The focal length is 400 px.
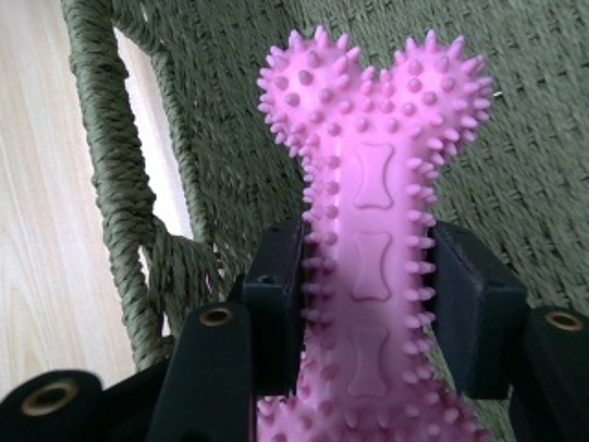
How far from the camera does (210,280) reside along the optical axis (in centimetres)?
12.6

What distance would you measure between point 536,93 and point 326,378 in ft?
0.60

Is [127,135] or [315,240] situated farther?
[127,135]

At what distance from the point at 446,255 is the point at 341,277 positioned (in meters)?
0.02

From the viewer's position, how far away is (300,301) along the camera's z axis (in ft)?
0.26

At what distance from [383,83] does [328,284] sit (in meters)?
0.04

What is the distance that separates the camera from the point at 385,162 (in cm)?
7.8

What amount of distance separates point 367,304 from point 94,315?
0.22m

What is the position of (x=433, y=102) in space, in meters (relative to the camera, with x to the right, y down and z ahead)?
(0.028, -0.024, 0.078)

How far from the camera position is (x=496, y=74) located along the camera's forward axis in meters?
0.19

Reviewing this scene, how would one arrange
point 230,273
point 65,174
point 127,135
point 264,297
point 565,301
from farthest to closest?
1. point 65,174
2. point 565,301
3. point 230,273
4. point 127,135
5. point 264,297

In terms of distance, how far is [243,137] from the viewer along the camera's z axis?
223mm

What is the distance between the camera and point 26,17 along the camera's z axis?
0.953 feet

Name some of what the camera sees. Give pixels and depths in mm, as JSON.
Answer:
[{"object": "pink bone", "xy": [369, 229], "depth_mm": 77}]

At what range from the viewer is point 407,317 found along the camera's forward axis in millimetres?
74

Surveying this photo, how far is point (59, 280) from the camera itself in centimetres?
25.4

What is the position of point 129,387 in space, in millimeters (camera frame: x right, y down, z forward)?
(-26, 26, 64)

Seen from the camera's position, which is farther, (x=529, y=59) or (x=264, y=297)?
(x=529, y=59)
